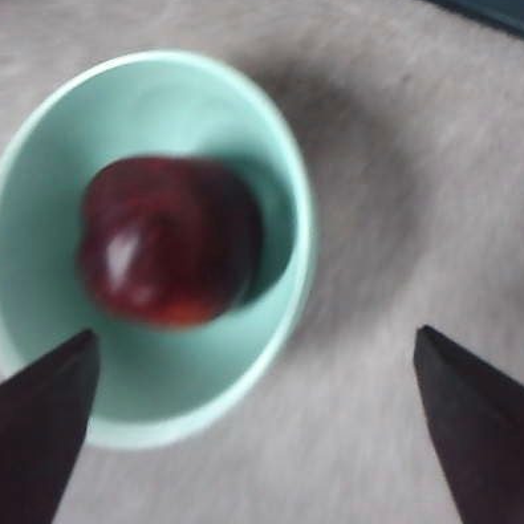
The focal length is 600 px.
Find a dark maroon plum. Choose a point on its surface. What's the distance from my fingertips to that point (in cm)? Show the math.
Where the fingertips would meet: pixel (259, 347), depth ≈ 12.3 cm
Dark maroon plum: pixel (171, 239), depth ≈ 18.2 cm
Forward = object depth − fingertip depth = 18.2 − 12.3 = 5.9 cm
Right of the fingertips ≈ -2.6 cm
Down from the fingertips ≈ -1.9 cm
Distance = √(forward² + right² + down²) = √(5.9² + (-2.6)² + (-1.9)²) = 6.7 cm
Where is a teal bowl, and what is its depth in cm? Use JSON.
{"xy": [154, 102], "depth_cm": 21.7}
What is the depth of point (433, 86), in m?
0.214
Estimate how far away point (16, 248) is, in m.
0.212
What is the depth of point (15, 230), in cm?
21.2
